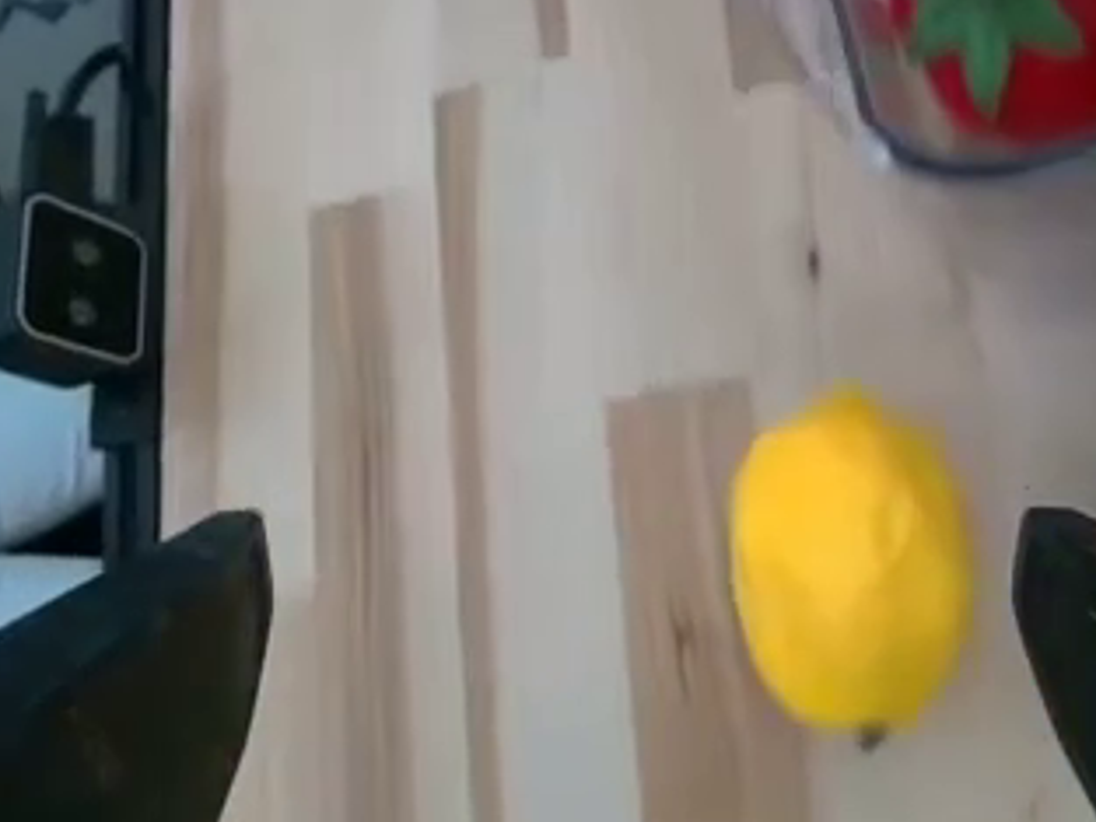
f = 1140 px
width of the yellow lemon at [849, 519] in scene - 4 centimeters.
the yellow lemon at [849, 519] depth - 21 centimeters.
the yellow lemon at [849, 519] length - 7 centimeters.
